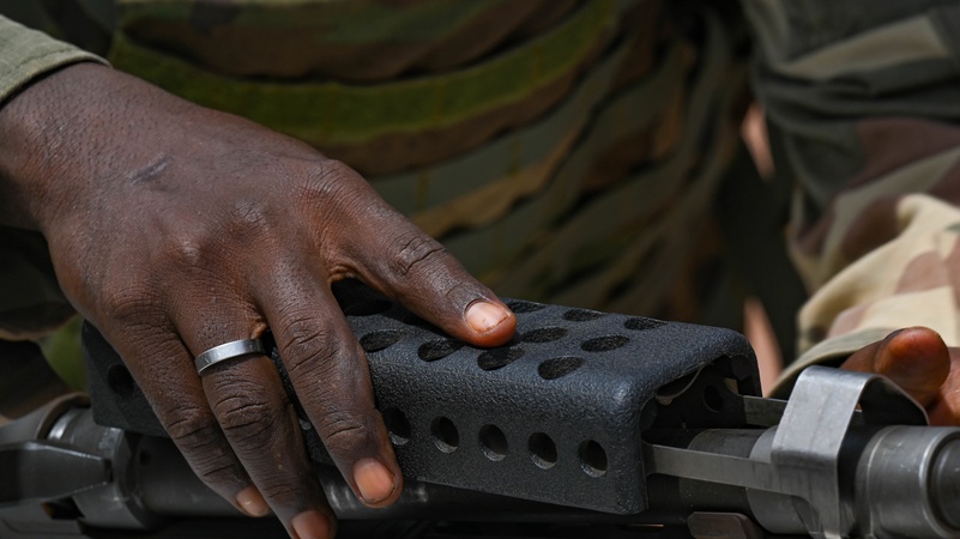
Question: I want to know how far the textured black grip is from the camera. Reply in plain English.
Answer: The distance from the camera to the textured black grip is 0.694 metres.

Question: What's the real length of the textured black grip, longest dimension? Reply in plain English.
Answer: The longest side of the textured black grip is approximately 0.199 metres.

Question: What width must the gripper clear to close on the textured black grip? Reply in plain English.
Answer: The width across the textured black grip works out to 0.058 metres.

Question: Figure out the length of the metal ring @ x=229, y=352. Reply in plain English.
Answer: At full length, the metal ring @ x=229, y=352 measures close to 0.022 metres.

